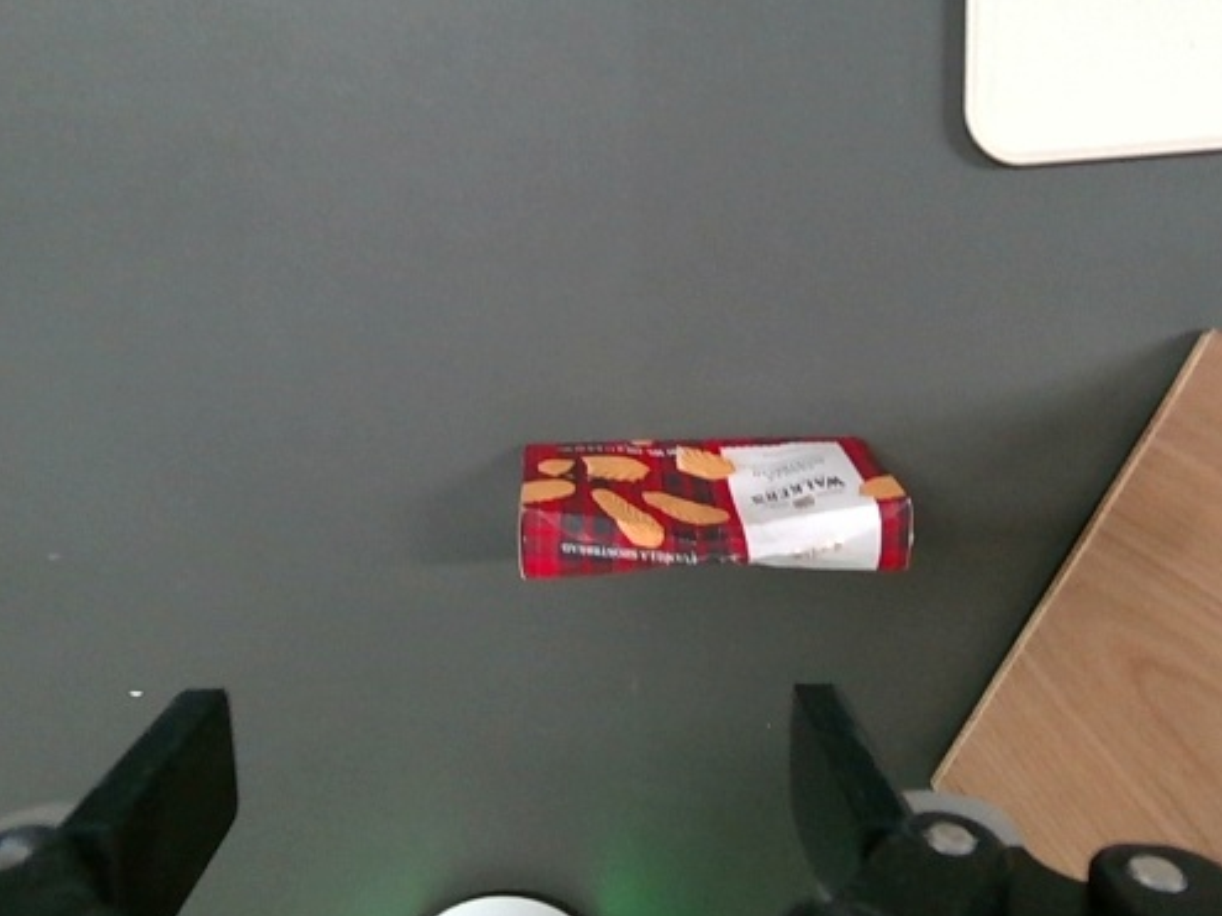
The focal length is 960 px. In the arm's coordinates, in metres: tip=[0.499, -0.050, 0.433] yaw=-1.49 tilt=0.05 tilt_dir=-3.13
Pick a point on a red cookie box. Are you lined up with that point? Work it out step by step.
Red cookie box: at (717, 509)
Spot straight below the gripper: (553, 320)
Gap right in the picture ~ 0.091 m
Gap up in the picture ~ -0.099 m
Picture right, in the arm's axes = (cos(yaw), sin(yaw)) = (cos(-1.49), sin(-1.49)) = (0.081, -0.997)
Picture up, in the arm's axes = (-sin(yaw), cos(yaw)) = (0.997, 0.081)
Move = gap right * picture right + gap up * picture up = 0.091 * (0.081, -0.997) + (-0.099) * (0.997, 0.081) = (-0.091, -0.099) m
Target = tip + move = (0.499, -0.050) + (-0.091, -0.099) = (0.408, -0.149) m
Distance to move = sqrt((-0.091)**2 + (-0.099)**2) = 0.134 m
Lined up (within 0.02 m)? 0.134 >= 0.02, so no
